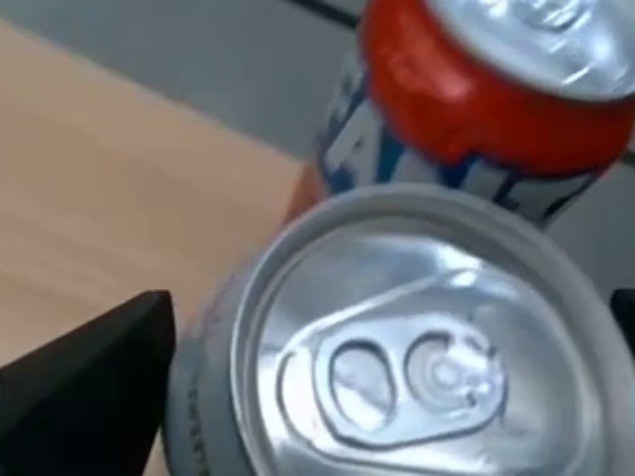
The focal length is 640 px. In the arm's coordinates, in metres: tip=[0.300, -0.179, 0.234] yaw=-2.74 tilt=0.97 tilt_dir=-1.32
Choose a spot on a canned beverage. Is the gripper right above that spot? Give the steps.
Canned beverage: at (411, 387)
Going straight down, the gripper lands at: (398, 326)
Error right in the image ≈ -0.007 m, after correcting for the viewing angle (in raw pixels, the point is right of the landing spot)
Error up in the image ≈ -0.019 m
Image right, in the arm's axes = (cos(yaw), sin(yaw)) = (cos(-2.74), sin(-2.74)) = (-0.920, -0.391)
Image up, in the arm's axes = (-sin(yaw), cos(yaw)) = (0.391, -0.920)
Move = error right × image right + error up × image up = -0.007 × (-0.920, -0.391) + (-0.019) × (0.391, -0.920) = (-0.001, 0.020) m
Target = tip + move = (0.300, -0.179) + (-0.001, 0.020) = (0.299, -0.159) m
Distance to move = √((-0.001)² + 0.020²) = 0.02002 m
Lined up (within 0.02 m)? 0.02002 ≥ 0.02, so no
